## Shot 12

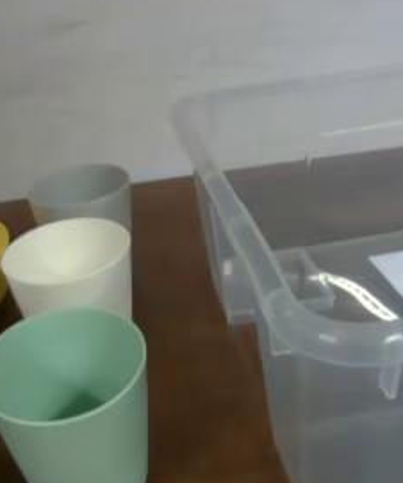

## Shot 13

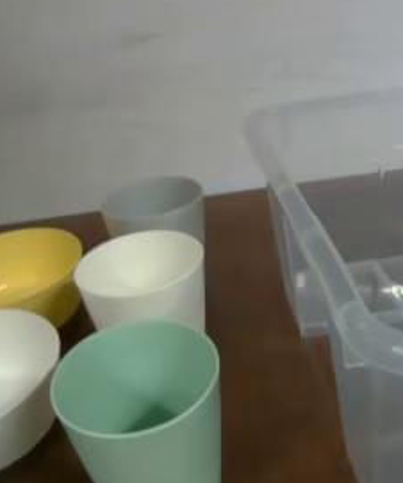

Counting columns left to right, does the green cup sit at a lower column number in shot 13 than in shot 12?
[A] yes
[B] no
B
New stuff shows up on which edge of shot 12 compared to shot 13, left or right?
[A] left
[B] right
B
